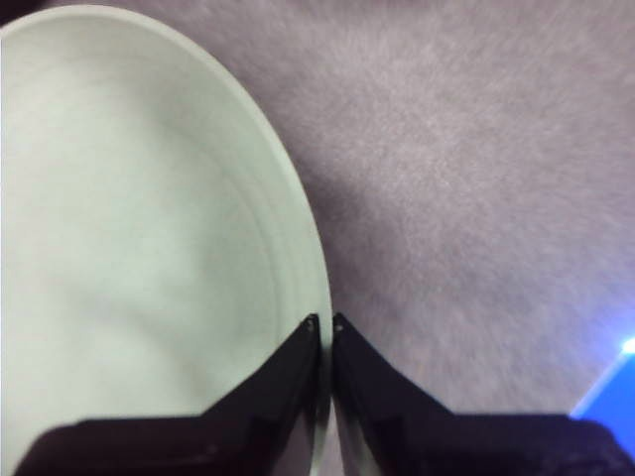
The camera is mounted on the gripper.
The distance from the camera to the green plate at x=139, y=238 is 178 millimeters.
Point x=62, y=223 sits 181 millimeters from the camera.
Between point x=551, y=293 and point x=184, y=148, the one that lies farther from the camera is point x=551, y=293.
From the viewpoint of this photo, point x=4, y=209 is 180 millimeters away.
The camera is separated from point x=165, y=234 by 174 millimeters.
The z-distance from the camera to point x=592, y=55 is 195 millimeters.
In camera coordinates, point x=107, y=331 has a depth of 186 millimeters.
